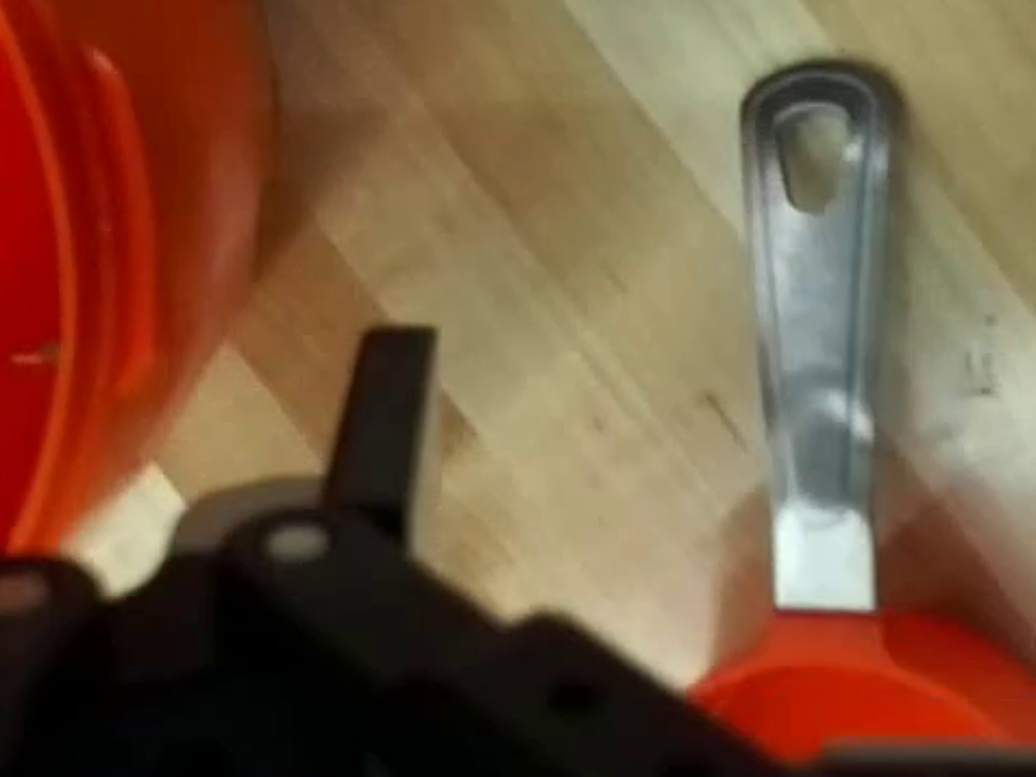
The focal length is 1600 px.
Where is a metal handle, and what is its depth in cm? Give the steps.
Position in the image: (817, 114)
Edge pixels: (820, 62), (820, 610)
Span in pixels = 610 - 62 = 548 px
Physical span: about 7.1 cm
Depth = focal length * physical span / span in pixels = 1600 * 7.1 / 548 = 20.7 cm
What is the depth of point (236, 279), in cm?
20.9
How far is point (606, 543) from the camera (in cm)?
24.2
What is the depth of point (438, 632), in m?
0.100
